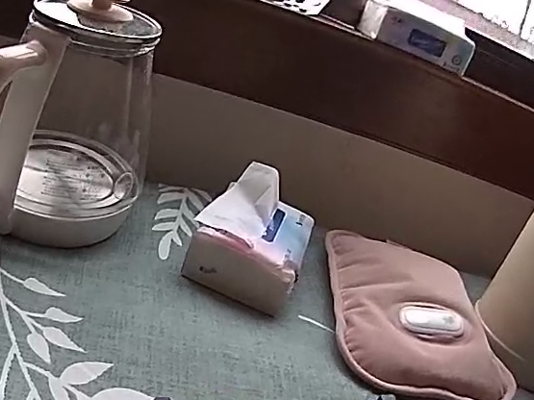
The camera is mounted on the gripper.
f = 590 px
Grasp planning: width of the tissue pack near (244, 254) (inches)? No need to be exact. 4 in
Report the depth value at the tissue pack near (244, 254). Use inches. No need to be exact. 19 in
